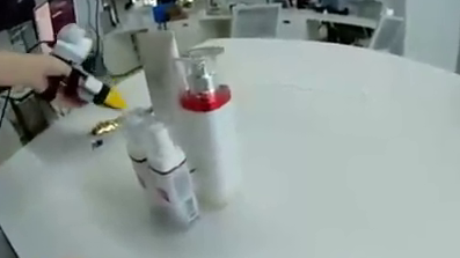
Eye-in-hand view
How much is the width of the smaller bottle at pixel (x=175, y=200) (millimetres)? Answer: 35
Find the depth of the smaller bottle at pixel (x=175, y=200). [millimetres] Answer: 225
